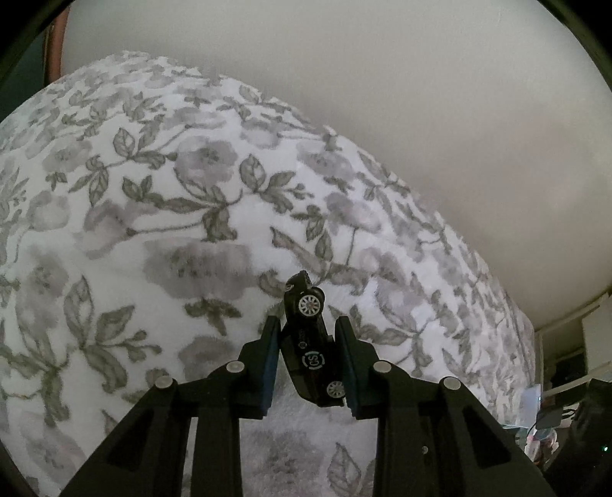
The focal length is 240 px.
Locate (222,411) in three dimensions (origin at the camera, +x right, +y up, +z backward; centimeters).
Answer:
(-2.5, -4.8, -5.5)

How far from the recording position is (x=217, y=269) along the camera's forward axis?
0.148 m

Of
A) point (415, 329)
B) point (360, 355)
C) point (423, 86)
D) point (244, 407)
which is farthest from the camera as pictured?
point (423, 86)

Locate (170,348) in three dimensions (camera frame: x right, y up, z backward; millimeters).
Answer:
(-81, -58, -114)

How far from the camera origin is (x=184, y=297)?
0.436ft

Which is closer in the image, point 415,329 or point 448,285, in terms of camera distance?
point 415,329

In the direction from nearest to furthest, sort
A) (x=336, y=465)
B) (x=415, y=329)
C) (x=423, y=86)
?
1. (x=336, y=465)
2. (x=415, y=329)
3. (x=423, y=86)

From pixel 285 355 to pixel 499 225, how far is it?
0.441m

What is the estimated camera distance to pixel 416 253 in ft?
0.830

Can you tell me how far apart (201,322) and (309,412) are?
0.300 feet

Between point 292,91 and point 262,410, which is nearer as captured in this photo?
point 262,410

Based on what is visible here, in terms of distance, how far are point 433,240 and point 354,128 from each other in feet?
0.679

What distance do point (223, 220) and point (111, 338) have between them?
0.391 feet

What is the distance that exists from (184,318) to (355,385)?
108mm

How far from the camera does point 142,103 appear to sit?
0.670ft

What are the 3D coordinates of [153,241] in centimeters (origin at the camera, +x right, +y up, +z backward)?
(-10.0, 0.6, -13.2)

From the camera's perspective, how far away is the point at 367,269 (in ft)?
0.681

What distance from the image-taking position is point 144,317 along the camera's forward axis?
0.116m

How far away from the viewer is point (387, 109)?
11.60 inches

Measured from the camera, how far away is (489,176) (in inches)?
11.30

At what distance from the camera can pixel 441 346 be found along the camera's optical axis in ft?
0.655

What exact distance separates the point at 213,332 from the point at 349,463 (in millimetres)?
136

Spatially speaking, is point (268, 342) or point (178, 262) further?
point (178, 262)
